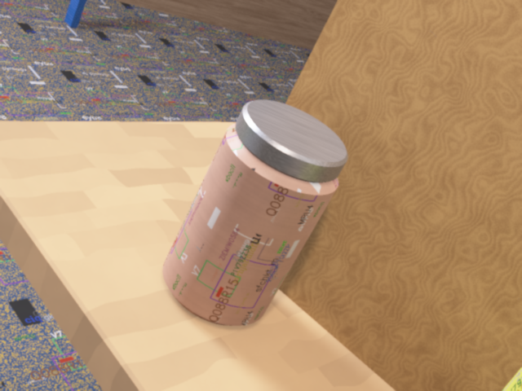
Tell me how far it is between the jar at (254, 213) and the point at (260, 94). about 2812 millimetres
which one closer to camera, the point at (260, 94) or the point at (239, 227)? the point at (239, 227)
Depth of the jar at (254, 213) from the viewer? about 437 millimetres
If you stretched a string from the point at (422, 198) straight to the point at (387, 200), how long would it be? about 24 millimetres
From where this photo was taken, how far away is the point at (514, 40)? about 425 millimetres
